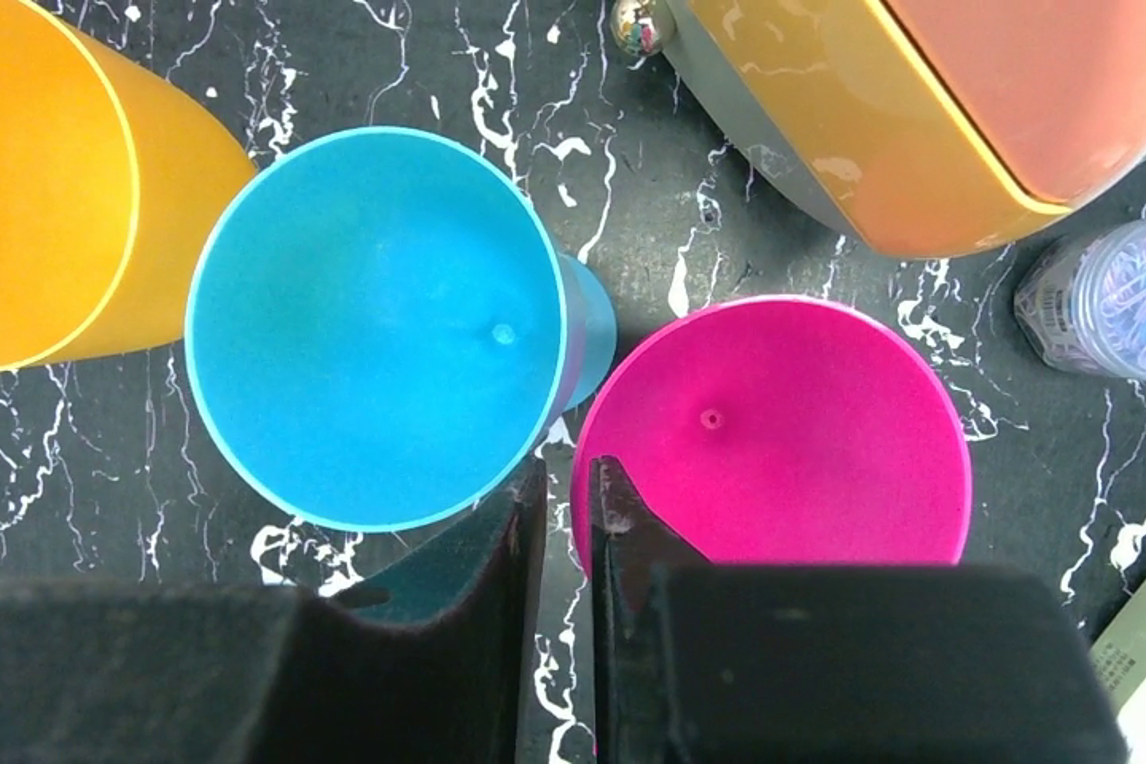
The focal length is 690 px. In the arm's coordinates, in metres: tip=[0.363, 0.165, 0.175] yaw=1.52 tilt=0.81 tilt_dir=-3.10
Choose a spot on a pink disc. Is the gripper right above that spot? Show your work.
Pink disc: at (807, 428)
Spot straight below the gripper: (615, 403)
Offset right in the picture ≈ 0.062 m
Offset up in the picture ≈ 0.003 m
Picture right, in the arm's axes = (cos(yaw), sin(yaw)) = (cos(1.52), sin(1.52)) = (0.051, 0.999)
Picture up, in the arm's axes = (-sin(yaw), cos(yaw)) = (-0.999, 0.051)
Move = offset right * picture right + offset up * picture up = 0.062 * (0.051, 0.999) + 0.003 * (-0.999, 0.051) = (0.000, 0.062) m
Goal = tip + move = (0.363, 0.165) + (0.000, 0.062) = (0.363, 0.227) m
Length of the move = sqrt(0.000^2 + 0.062^2) = 0.062 m
Lined up (within 0.02 m)? 0.062 >= 0.02, so no
